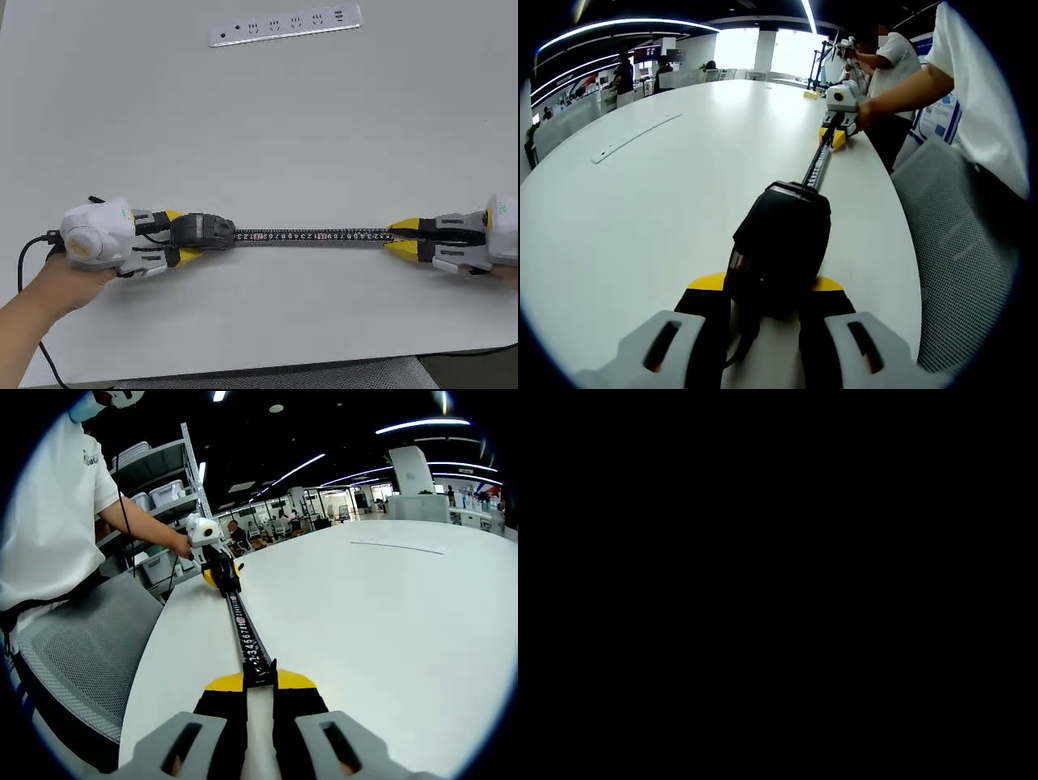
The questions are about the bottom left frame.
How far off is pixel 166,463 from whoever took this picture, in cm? I'd say 109.0 centimeters.
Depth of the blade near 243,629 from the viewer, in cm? Depth: 18.3 centimeters.
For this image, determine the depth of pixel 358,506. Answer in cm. It's 491.4 centimeters away.
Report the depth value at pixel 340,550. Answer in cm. 40.8 centimeters, roughly.
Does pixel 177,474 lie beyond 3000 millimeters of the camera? no
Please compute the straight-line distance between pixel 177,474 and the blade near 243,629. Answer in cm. About 196.7 centimeters apart.
